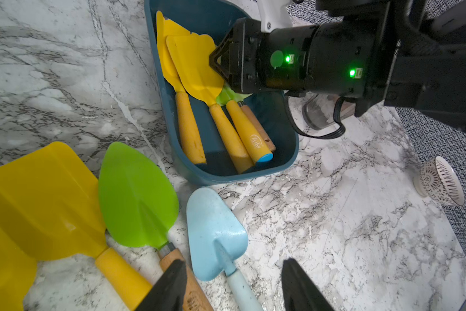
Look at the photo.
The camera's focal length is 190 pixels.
need to line the fingers up with the pale blue handle @ (248, 307), which way, left or right? Tell me briefly.

From what I can see, right.

How far are the pincers' tips from the blue shovel @ (216, 232)? Tell me briefly.

11.7cm in a straight line.

Does the end effector need a leftward or rightward shift to align with the yellow scoop @ (190, 48)? Tell me briefly.

Should be left.

I want to know how far the yellow scoop @ (190, 48) is from the camera. Tell me briefly.

Maybe 25.1cm.

